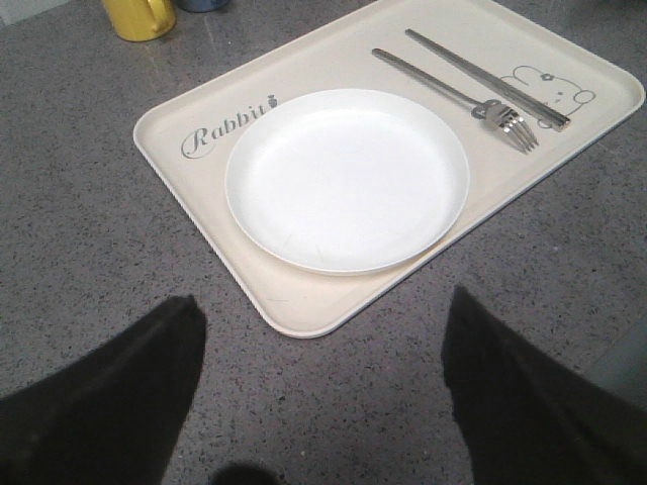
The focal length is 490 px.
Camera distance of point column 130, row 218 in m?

about 0.387 metres

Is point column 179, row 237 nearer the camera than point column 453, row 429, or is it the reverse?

point column 453, row 429

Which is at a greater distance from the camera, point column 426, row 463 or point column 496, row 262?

point column 496, row 262

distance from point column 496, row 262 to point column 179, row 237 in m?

about 0.230 metres

